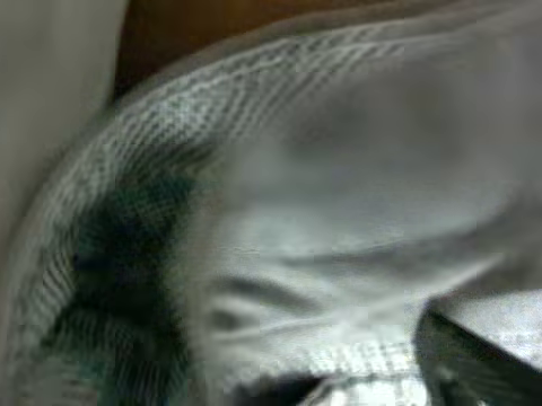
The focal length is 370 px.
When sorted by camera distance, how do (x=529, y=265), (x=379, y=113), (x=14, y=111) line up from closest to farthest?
(x=14, y=111)
(x=379, y=113)
(x=529, y=265)

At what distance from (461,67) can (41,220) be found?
101 mm

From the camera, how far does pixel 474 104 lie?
0.092m

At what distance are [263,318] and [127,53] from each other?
0.081m

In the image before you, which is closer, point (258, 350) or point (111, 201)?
point (111, 201)

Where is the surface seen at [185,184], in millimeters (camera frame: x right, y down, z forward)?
(-21, -5, 91)

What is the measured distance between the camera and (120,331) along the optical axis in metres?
0.095

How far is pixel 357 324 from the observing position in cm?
11.9

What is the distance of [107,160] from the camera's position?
0.079m

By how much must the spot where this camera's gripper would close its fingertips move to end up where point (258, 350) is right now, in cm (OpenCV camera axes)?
(-0.1, 1.3, 2.2)

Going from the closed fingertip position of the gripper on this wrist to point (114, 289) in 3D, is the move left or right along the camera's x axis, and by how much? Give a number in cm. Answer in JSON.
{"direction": "left", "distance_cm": 3.7}

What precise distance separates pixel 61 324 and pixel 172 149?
4.8 cm

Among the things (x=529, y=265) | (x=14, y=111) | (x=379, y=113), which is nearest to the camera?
(x=14, y=111)

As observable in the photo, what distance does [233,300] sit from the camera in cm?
10.7

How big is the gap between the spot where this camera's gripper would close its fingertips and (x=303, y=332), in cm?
2.6

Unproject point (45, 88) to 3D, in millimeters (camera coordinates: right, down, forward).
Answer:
(-44, -23, 71)

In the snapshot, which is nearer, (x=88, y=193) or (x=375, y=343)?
(x=88, y=193)

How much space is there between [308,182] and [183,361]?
66mm

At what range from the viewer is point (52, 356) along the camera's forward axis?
2.80 inches

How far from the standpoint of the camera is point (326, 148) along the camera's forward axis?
0.092 meters

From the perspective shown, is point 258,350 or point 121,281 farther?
point 258,350

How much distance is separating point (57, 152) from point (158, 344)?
0.059m

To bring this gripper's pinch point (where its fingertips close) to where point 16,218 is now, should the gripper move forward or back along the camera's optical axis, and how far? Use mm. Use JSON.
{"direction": "back", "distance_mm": 19}

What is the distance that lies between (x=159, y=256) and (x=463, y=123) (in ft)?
0.282

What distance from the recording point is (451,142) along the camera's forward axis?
9.6 centimetres

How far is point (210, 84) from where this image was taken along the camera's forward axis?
0.262ft

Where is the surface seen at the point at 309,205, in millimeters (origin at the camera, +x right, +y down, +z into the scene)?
(10, 1, 99)
